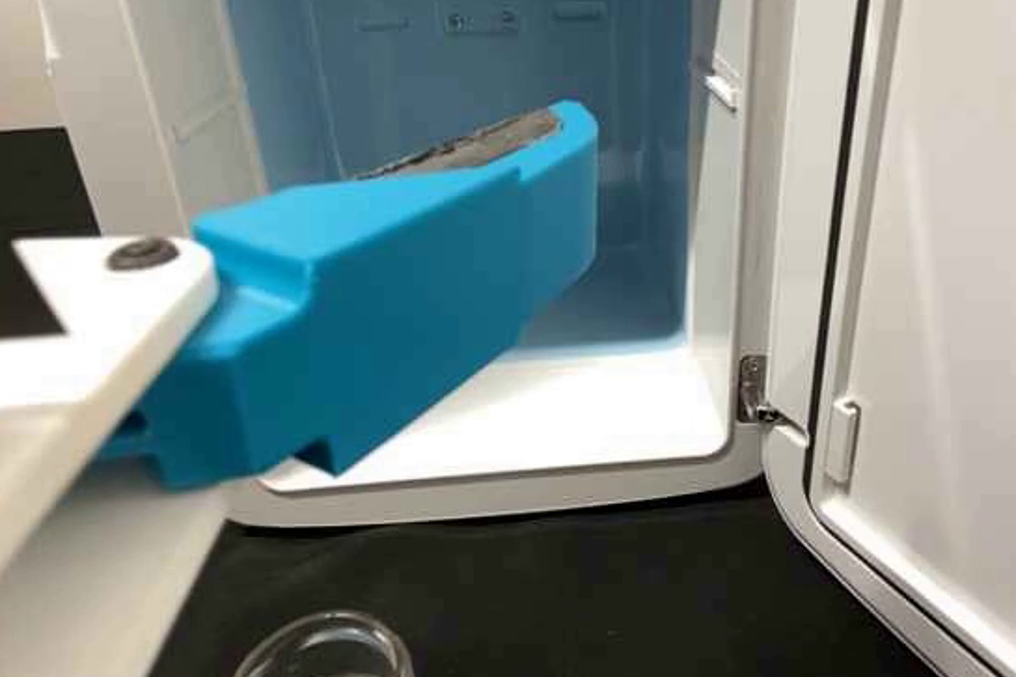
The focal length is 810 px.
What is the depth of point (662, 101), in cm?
43.4
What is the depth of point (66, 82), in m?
0.261
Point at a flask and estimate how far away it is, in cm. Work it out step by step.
Pixel: (329, 661)
Opposite edges: (247, 656), (409, 656)
Apparent size = 409 - 247 = 162 px
True size ≈ 5.6 cm
Distance from the camera = focal length * true size / apparent size = 810 * 5.6 / 162 = 28.0 cm
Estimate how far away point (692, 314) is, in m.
0.400
